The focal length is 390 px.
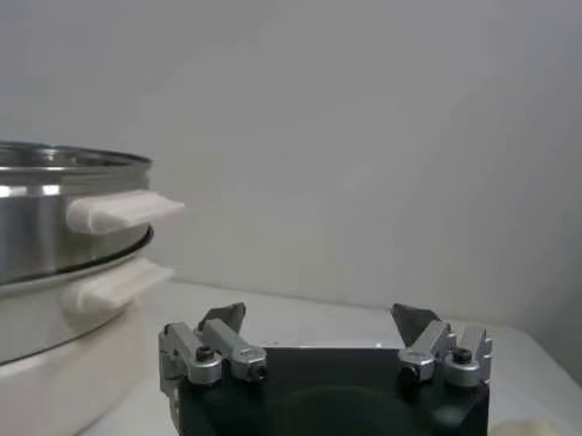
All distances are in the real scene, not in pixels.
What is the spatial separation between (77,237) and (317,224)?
380mm

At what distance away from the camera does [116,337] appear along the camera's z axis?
0.335m

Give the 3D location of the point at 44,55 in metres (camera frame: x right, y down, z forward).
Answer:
(-0.403, -0.266, 0.642)

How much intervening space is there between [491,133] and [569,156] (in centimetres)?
11.2

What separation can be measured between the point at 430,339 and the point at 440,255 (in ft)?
1.476

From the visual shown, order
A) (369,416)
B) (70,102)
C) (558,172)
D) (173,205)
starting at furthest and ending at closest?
(70,102), (558,172), (173,205), (369,416)

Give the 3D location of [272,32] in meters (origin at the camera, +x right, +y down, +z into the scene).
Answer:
(-0.028, -0.272, 0.570)

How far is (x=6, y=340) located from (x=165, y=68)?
0.475 meters

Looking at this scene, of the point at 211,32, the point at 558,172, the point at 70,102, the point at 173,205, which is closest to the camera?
the point at 173,205

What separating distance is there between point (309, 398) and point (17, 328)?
22.3cm

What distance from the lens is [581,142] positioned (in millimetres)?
519

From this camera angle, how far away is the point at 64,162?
449 mm

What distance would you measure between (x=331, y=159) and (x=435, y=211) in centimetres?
17.3

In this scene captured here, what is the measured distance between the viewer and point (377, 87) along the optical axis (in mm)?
547

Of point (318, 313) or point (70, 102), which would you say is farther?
point (70, 102)

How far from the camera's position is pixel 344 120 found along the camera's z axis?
56.4 centimetres

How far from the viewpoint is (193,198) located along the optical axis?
0.629 m

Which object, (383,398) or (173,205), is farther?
(173,205)

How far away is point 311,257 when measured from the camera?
0.615 meters

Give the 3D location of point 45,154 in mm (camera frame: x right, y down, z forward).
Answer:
(-285, -74, 457)

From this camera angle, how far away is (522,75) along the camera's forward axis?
0.513 m

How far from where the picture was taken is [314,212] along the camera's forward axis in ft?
1.965

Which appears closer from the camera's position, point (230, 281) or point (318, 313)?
point (318, 313)
